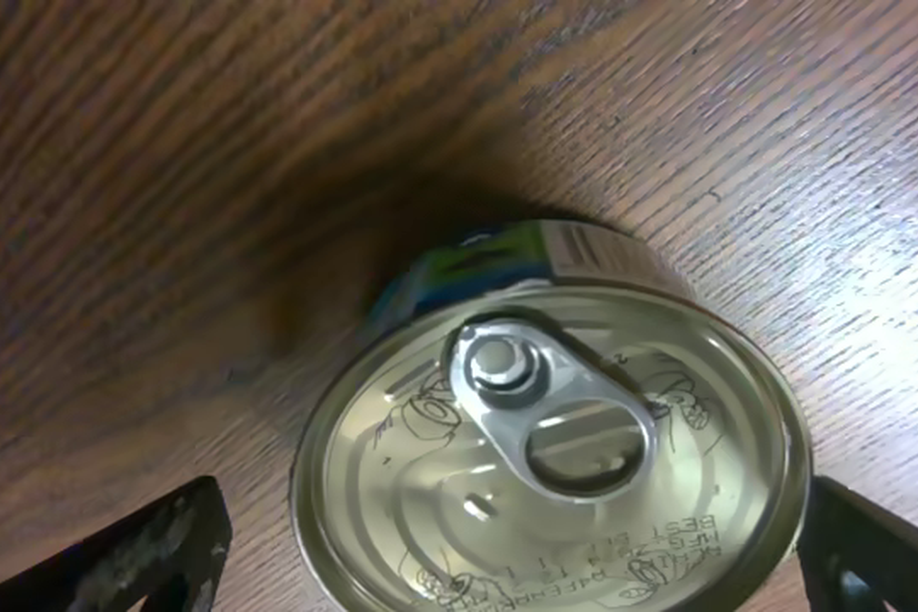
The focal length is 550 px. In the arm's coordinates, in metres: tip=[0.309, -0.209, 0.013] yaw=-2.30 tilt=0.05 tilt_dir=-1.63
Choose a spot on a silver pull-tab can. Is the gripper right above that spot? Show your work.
Silver pull-tab can: pixel (548, 459)
Spot straight below the gripper: (515, 506)
Gap right in the image: about 0.005 m
Gap up in the image: about 0.017 m
Image right, in the arm's axes = (cos(yaw), sin(yaw)) = (cos(-2.30), sin(-2.30)) = (-0.666, -0.746)
Image up, in the arm's axes = (-sin(yaw), cos(yaw)) = (0.746, -0.666)
Move = gap right * image right + gap up * image up = 0.005 * (-0.666, -0.746) + 0.017 * (0.746, -0.666) = (0.009, -0.015) m
New position = tip + move = (0.309, -0.209) + (0.009, -0.015) = (0.318, -0.224) m
Distance to move = sqrt(0.009^2 + (-0.015)^2) = 0.017 m
Lined up (within 0.02 m)? 0.017 < 0.02, so yes
